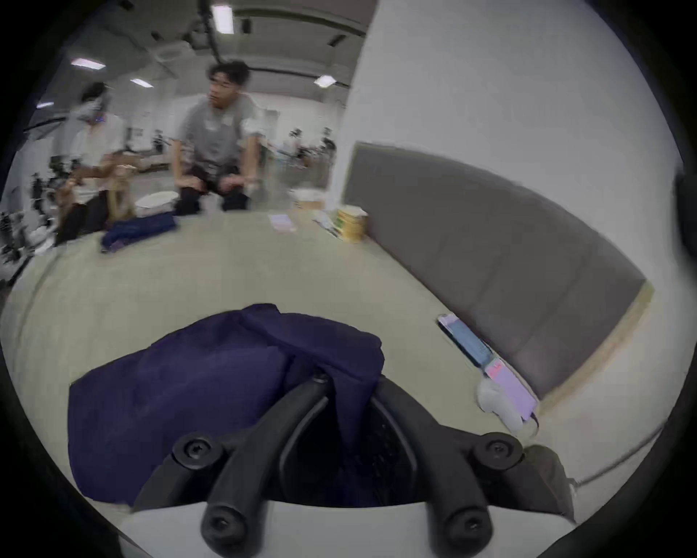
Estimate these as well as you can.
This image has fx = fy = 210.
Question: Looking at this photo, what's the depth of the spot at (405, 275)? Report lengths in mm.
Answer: 625

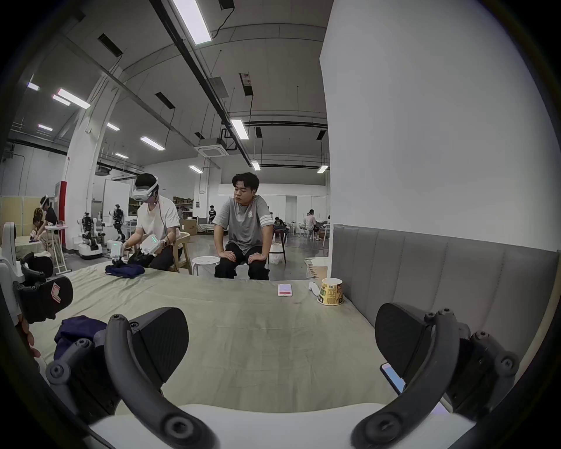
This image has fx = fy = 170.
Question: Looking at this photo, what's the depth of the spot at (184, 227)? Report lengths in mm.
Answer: 6715

